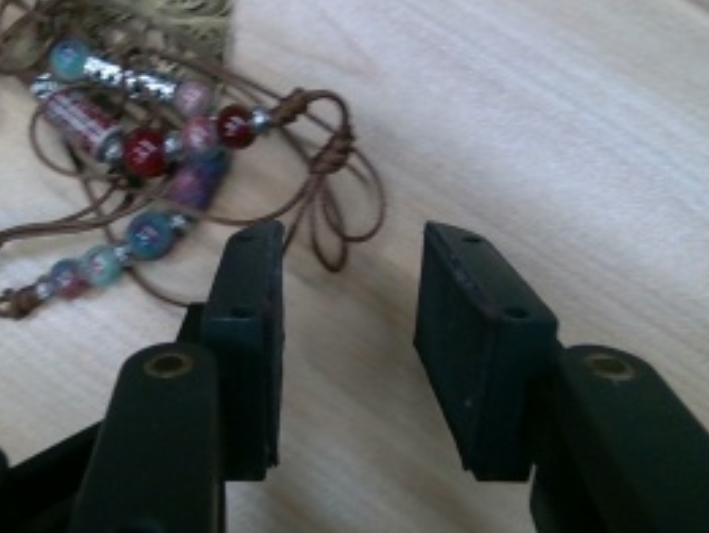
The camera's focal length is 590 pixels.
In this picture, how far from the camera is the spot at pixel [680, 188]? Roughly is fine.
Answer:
~12 cm
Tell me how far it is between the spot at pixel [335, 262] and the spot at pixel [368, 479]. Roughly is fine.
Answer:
~4 cm
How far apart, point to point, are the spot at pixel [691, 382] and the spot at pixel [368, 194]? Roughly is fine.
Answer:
~7 cm
